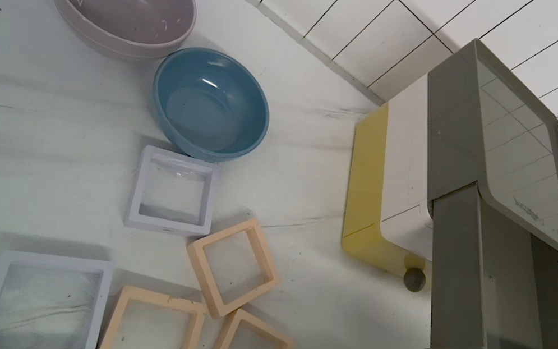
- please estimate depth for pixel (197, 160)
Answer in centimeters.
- Maybe 40.8 cm.
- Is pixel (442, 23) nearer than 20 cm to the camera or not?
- No.
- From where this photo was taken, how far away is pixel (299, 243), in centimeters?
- Approximately 45.4 cm.
